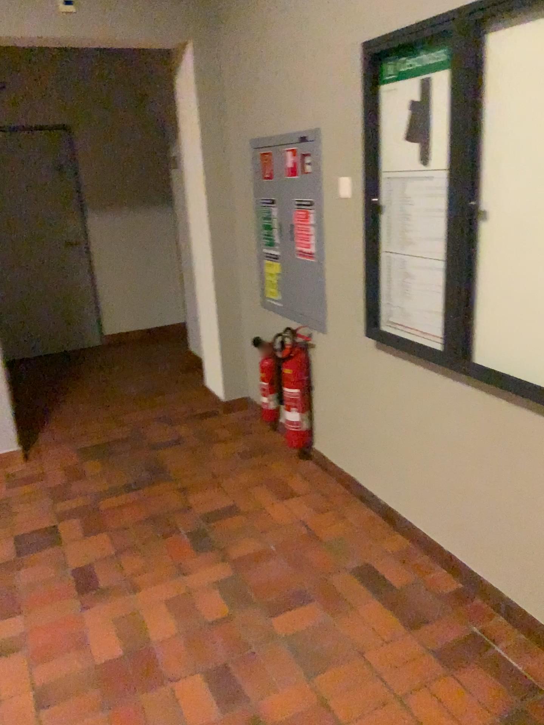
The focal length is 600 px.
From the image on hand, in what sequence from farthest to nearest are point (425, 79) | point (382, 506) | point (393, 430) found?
point (382, 506) → point (393, 430) → point (425, 79)

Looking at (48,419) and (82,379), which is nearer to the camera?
(48,419)

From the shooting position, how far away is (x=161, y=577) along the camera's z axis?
2.47 metres

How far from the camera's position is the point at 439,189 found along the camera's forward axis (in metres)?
2.07

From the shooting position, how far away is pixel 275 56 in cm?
299

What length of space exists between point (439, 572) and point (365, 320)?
1.08 m

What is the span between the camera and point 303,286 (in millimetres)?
3137

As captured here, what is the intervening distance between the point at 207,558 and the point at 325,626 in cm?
64

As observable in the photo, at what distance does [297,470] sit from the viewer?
10.8 feet

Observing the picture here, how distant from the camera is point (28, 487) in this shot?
327cm

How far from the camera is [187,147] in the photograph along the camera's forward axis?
12.2 ft

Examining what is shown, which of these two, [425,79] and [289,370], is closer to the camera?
[425,79]

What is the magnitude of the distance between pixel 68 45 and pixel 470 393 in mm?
2757

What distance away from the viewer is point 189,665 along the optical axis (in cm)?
204

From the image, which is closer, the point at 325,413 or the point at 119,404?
the point at 325,413

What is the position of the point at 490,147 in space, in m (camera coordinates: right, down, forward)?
(0.66, -0.63, 1.82)

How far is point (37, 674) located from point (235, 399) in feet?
7.60

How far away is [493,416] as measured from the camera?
6.63 ft

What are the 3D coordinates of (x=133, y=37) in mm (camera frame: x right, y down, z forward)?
(-754, -1741, 3295)

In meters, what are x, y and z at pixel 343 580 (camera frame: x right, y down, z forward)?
(0.29, 0.90, 2.40)

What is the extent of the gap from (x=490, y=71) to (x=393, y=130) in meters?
0.48

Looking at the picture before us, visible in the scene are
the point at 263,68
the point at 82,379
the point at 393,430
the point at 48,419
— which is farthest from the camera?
the point at 82,379

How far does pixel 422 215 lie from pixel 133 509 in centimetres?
195
